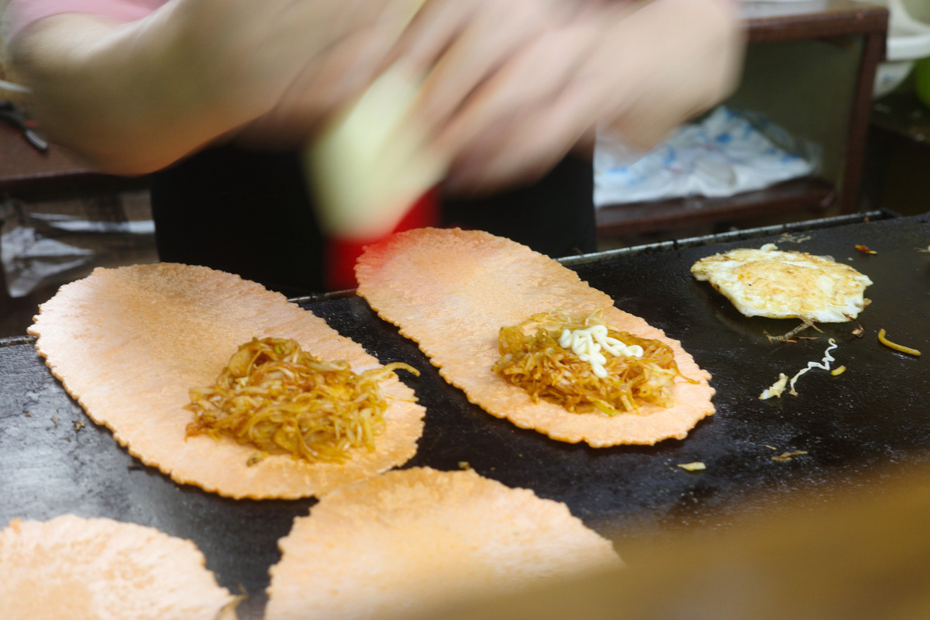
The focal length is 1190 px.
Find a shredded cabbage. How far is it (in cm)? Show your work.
Location: (292, 404)
Opposite edges: (190, 396), (387, 407)
Apparent size = sqrt((387 - 190)**2 + (407 - 396)**2) = 197 px
True size ~ 10.0 cm
Depth = focal length * true size / apparent size = 1190 * 10.0 / 197 = 60.4 cm
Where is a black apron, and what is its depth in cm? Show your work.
Location: (289, 235)
Opposite edges: (155, 217), (590, 213)
Apparent size = sqrt((590 - 155)**2 + (217 - 213)**2) = 435 px
True size ~ 27.6 cm
Depth = focal length * true size / apparent size = 1190 * 27.6 / 435 = 75.5 cm
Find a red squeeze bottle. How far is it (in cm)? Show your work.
Location: (355, 246)
Opposite edges: (324, 274), (438, 200)
Apparent size = sqrt((438 - 324)**2 + (274 - 200)**2) = 136 px
True size ~ 8.8 cm
Depth = focal length * true size / apparent size = 1190 * 8.8 / 136 = 77.0 cm
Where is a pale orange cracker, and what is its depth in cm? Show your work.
Location: (187, 349)
Opposite edges: (40, 308), (408, 458)
Apparent size = sqrt((408 - 40)**2 + (458 - 308)**2) = 397 px
True size ~ 22.0 cm
Depth = focal length * true size / apparent size = 1190 * 22.0 / 397 = 65.9 cm
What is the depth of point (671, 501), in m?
0.57
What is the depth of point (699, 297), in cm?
72.7
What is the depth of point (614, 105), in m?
0.65
